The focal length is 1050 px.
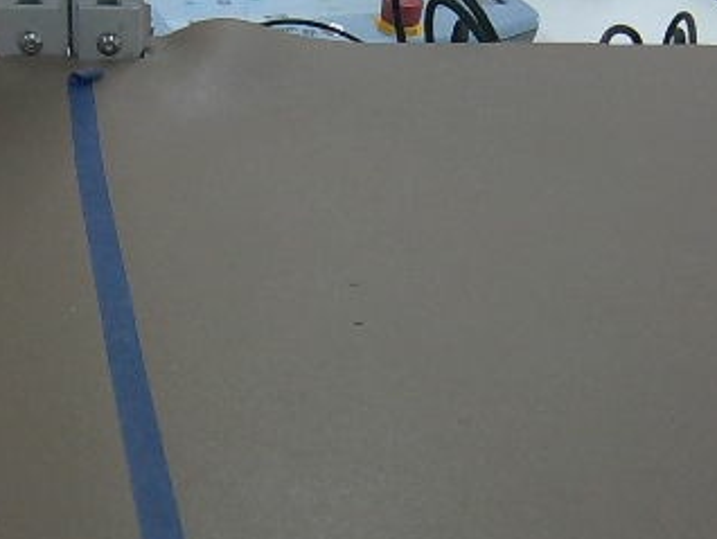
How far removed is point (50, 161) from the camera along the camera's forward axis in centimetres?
38.8

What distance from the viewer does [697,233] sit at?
1.350 ft

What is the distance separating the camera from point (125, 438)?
0.277 metres

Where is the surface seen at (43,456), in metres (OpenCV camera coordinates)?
(-0.082, 0.049, 0.267)

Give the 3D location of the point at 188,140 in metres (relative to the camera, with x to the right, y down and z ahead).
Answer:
(-0.067, -0.051, 0.415)

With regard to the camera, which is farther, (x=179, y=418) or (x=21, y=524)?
(x=179, y=418)

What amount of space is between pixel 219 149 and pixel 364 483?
0.180 meters

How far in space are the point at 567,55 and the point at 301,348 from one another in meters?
0.286

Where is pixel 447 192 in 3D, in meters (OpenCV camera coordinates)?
(0.034, -0.030, 0.411)

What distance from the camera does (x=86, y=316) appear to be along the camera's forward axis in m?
0.317

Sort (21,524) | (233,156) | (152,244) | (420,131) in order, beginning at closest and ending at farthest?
(21,524) → (152,244) → (233,156) → (420,131)

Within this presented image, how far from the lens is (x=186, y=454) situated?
27.5cm

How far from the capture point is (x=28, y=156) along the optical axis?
0.389m

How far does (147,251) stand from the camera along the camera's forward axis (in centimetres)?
35.0

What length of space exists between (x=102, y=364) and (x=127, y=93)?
0.172 m

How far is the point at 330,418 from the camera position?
0.968 feet

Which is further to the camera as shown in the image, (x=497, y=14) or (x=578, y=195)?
(x=497, y=14)

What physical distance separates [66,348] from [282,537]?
9.2cm

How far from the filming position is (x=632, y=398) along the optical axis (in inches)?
12.69

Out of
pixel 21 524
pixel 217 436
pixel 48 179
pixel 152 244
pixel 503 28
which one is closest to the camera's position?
pixel 21 524

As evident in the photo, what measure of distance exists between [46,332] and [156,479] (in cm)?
6.8

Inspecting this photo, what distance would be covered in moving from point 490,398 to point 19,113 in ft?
0.735

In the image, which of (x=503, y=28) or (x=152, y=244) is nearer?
(x=152, y=244)
